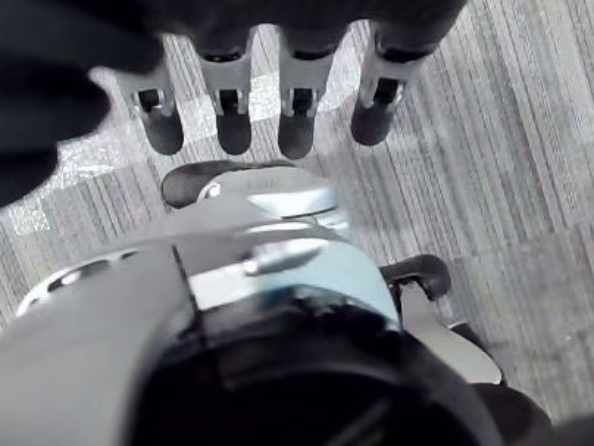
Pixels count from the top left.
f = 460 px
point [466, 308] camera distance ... 69 cm
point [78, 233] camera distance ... 67 cm
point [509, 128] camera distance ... 62 cm
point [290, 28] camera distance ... 10 cm
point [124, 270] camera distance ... 14 cm
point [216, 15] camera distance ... 8 cm
